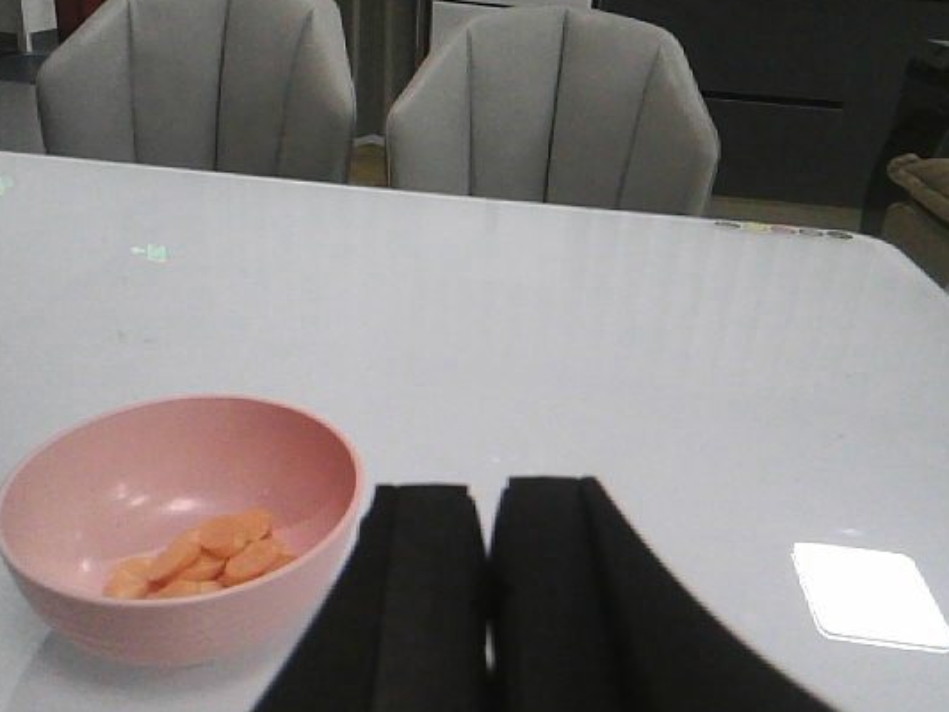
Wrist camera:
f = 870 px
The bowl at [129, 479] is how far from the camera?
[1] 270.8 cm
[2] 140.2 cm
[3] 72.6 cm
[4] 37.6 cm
[4]
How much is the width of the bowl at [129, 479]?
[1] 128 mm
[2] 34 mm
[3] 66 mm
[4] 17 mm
[1]
